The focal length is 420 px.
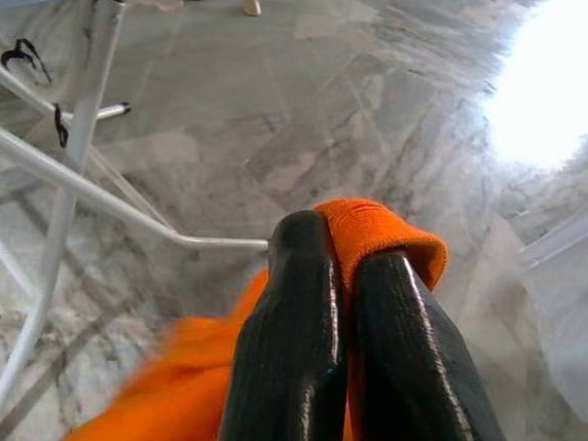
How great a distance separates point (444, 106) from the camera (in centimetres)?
134.3

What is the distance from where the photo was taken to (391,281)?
6.5 cm

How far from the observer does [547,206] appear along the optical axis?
3.828 ft

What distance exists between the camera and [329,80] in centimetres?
131.3

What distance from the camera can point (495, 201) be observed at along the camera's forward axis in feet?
3.726

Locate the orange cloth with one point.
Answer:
(379, 234)

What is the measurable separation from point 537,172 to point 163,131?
3.583 feet

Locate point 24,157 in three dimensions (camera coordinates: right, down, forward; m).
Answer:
(-0.258, -0.060, 0.403)

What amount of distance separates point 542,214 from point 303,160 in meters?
0.688

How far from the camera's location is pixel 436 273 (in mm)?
83

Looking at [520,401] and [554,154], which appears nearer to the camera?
[520,401]

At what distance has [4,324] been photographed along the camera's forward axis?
0.752m

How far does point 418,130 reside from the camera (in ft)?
4.102

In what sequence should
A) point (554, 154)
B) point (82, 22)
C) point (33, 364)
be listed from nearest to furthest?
point (82, 22) < point (33, 364) < point (554, 154)

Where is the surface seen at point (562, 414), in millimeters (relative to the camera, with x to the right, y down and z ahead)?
(555, 401, 843)

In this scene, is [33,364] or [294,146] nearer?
[33,364]

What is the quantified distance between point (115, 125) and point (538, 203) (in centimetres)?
116.5

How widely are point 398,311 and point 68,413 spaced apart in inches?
31.50
